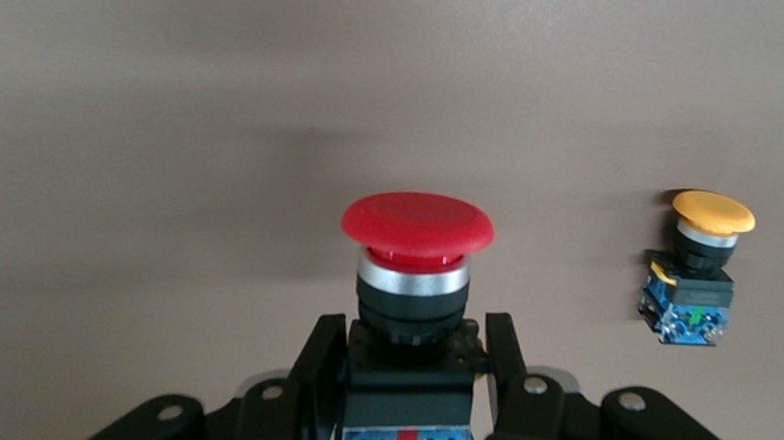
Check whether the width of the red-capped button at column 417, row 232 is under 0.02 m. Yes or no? no
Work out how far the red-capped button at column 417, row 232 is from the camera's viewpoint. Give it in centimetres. 12.6 cm
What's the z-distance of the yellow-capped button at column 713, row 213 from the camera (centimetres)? 26.1 cm
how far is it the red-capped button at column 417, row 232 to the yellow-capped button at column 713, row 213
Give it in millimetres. 191 mm
